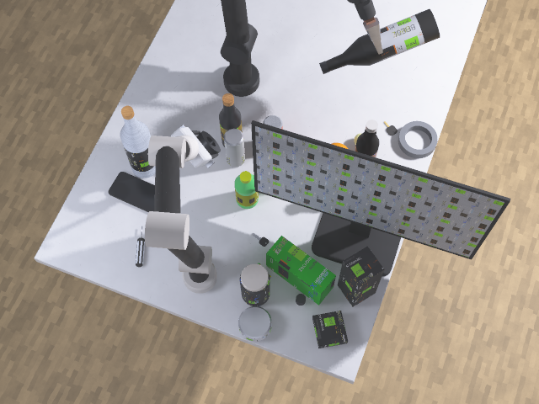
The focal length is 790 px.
Measured point to point, the box at pixel x=300, y=270 and the bottle at pixel x=246, y=190 are 26 centimetres apart.
A straight line from the jar at pixel x=255, y=284 to the monitor at pixel x=370, y=199 would be 35 centimetres long.
The spot at pixel x=461, y=17 sits 243 centimetres from the camera.
The camera's distance to the spot at pixel x=464, y=307 comes out to 280 centimetres.
